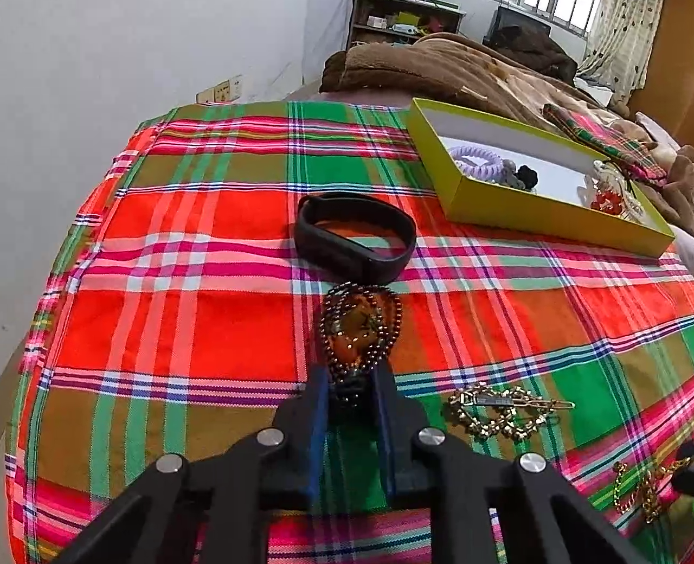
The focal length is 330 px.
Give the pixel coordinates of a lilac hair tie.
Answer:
(479, 161)

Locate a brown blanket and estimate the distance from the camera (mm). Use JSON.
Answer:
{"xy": [441, 71], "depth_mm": 422}

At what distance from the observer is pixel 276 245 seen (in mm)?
170

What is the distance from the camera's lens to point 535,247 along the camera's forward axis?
0.20m

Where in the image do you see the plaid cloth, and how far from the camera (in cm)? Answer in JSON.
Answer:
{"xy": [191, 315], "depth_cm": 13.5}

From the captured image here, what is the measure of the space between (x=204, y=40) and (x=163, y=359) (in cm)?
106.9

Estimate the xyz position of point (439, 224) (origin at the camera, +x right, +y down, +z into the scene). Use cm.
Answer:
(5.8, -3.6, 20.2)

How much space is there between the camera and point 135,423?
99 millimetres

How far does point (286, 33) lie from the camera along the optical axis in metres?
1.16

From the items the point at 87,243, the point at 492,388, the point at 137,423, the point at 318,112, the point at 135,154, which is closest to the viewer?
the point at 137,423

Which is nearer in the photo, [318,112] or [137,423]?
[137,423]

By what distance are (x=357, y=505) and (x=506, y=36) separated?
253.5cm

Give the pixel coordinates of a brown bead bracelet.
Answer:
(360, 328)

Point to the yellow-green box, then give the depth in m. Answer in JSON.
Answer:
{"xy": [554, 209], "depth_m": 0.193}

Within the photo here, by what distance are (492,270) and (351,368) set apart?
0.350 ft

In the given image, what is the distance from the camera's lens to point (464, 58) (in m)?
0.61

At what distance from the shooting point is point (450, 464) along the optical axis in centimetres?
6.6

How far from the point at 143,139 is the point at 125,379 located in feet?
0.74

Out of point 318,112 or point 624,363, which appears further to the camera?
point 318,112

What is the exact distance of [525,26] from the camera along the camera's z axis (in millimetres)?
1524

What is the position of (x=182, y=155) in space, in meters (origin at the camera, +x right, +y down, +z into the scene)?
(-0.125, -0.097, 0.220)

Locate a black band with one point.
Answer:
(357, 235)

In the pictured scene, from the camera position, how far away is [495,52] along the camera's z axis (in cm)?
130.4
